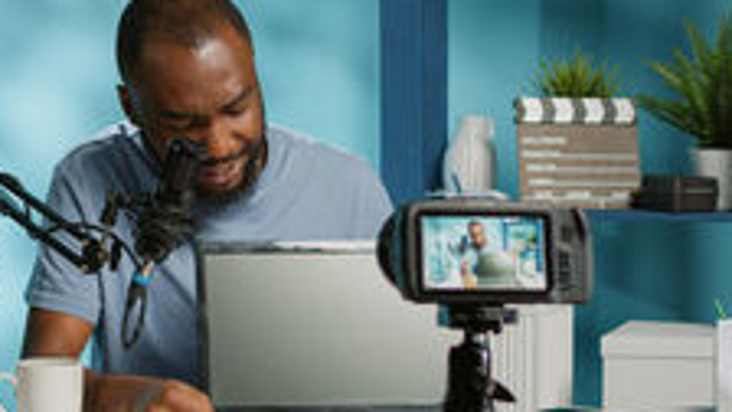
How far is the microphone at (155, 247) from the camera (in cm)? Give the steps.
Edge pixels: (163, 157), (140, 335)
Actual size across the line of sight: about 22.2 cm
Size in pixels = sqrt((163 - 140)^2 + (335 - 157)^2) = 179 px
Focal length: about 1610 px
Distance from the camera = focal length * actual size / size in pixels = 1610 * 22.2 / 179 = 199.7 cm
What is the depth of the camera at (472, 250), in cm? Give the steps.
Edge pixels: (377, 250), (592, 251)
Actual size across the line of sight: about 21.2 cm
Size in pixels = sqrt((592 - 377)^2 + (251 - 250)^2) = 215 px
Distance from the camera = focal length * actual size / size in pixels = 1610 * 21.2 / 215 = 158.8 cm
